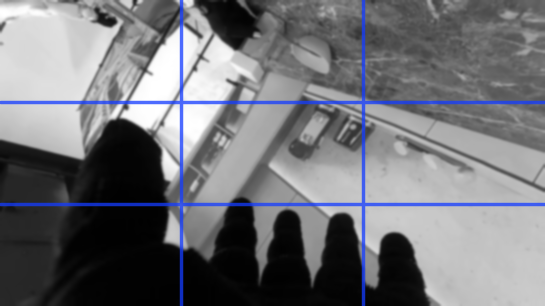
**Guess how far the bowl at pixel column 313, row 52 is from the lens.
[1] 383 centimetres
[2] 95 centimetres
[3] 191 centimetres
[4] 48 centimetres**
4

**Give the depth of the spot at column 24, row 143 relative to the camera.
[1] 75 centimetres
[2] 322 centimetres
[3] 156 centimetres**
2

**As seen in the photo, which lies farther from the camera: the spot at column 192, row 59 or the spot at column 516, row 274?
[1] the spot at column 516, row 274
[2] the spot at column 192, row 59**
2

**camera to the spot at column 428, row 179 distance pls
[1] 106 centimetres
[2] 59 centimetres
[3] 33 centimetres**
2

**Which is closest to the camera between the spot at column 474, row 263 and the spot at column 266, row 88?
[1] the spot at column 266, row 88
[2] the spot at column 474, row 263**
2

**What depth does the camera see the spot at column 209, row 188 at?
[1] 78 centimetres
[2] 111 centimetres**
2

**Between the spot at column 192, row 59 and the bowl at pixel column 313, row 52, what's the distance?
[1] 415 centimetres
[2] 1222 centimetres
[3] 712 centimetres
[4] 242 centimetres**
4

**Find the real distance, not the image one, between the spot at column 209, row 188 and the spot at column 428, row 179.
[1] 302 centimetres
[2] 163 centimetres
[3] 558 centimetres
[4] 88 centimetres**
4

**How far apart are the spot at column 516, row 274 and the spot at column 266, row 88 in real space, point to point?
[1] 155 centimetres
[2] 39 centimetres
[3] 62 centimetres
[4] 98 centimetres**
4

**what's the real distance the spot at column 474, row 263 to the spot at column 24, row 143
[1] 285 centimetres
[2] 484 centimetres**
2

